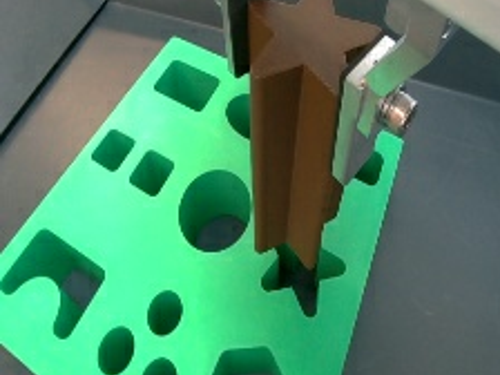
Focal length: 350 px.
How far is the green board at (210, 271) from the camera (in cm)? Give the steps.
Real size ≈ 22.8 cm
Edges: (47, 197), (349, 335)
Size in pixels = sqrt((349 - 47)^2 + (335 - 197)^2) = 332 px
Distance from the camera = focal length * real size / size in pixels = 350 * 22.8 / 332 = 24.0 cm
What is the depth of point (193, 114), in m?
0.294
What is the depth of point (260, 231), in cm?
18.1
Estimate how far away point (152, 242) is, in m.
0.241
